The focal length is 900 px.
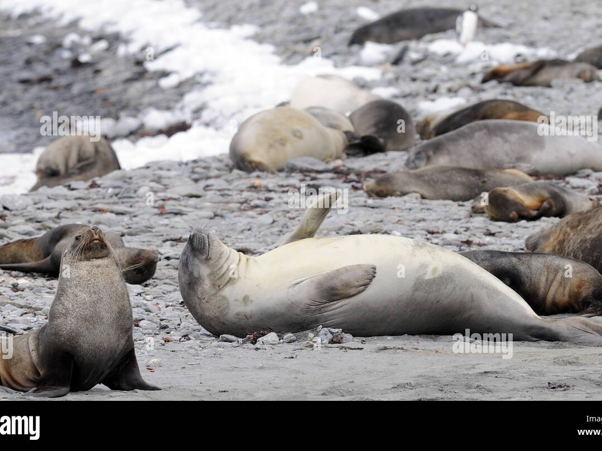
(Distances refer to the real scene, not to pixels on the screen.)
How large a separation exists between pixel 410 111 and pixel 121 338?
1012 cm

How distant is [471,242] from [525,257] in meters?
1.50

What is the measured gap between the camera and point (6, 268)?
6.02 m

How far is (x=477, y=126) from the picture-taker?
984 centimetres

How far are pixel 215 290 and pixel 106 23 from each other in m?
18.8

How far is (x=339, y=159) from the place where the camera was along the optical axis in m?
10.9

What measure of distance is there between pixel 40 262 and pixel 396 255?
269 cm

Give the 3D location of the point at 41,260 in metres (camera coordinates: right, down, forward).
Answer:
(-1.73, 0.23, 6.05)

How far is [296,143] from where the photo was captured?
10417 mm

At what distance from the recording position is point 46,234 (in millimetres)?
6363

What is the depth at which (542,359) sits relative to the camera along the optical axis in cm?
377

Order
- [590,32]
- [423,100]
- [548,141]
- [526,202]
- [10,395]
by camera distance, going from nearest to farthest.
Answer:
[10,395], [526,202], [548,141], [423,100], [590,32]

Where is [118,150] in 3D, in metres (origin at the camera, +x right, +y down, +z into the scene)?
(-2.59, -1.06, 12.80)

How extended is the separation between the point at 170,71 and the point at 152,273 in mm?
12041

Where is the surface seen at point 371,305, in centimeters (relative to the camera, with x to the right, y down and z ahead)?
(34, 38, 430)

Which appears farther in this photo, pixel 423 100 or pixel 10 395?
pixel 423 100

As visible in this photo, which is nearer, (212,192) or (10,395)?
(10,395)

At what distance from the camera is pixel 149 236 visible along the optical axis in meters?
7.11

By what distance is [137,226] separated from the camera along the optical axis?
24.3ft

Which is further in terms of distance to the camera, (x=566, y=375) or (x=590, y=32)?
(x=590, y=32)

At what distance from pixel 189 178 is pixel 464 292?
18.5ft

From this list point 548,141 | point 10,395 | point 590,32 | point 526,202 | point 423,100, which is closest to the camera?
point 10,395

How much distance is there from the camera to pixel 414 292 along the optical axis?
4.33 metres
